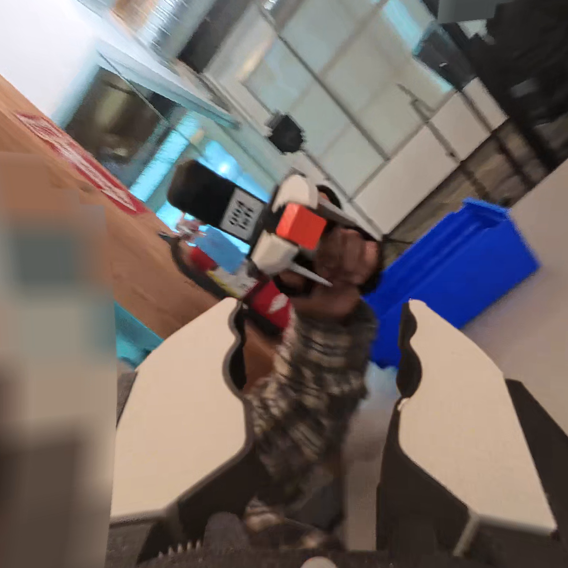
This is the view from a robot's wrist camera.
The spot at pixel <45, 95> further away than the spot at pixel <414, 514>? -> yes
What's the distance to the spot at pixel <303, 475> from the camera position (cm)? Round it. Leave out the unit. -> 44
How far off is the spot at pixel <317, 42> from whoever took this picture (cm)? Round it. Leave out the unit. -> 492
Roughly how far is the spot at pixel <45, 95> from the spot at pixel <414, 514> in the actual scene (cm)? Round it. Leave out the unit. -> 260
